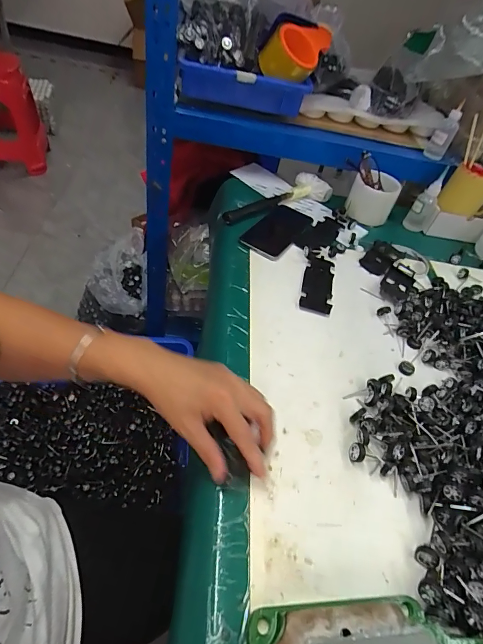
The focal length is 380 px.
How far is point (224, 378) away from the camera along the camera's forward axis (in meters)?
0.35

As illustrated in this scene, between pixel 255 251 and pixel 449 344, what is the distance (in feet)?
1.05

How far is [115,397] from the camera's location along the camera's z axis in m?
1.09

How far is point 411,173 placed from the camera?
0.80 m

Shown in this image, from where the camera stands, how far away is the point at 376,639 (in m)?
0.27

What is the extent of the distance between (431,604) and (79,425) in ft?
2.82

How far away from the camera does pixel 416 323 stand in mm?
543

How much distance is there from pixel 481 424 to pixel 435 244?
45.3 cm

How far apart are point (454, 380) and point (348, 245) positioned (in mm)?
302

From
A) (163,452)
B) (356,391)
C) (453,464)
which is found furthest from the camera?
(163,452)

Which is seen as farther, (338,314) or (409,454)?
(338,314)

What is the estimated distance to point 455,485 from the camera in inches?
14.61

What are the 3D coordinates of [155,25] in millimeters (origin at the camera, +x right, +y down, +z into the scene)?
(-142, -493, 624)

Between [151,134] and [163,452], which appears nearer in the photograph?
[151,134]

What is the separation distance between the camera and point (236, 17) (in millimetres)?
680

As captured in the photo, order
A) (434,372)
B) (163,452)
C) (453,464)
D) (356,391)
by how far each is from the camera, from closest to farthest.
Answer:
(453,464)
(356,391)
(434,372)
(163,452)

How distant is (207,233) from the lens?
899mm

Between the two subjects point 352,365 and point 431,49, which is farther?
point 431,49

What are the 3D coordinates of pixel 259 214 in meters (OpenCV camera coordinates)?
(0.033, -0.197, 0.688)

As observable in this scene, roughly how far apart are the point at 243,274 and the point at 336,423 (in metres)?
0.27

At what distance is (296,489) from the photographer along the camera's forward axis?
0.37m

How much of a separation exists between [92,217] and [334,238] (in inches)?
58.72

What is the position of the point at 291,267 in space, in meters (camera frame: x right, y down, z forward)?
(0.082, -0.088, 0.607)
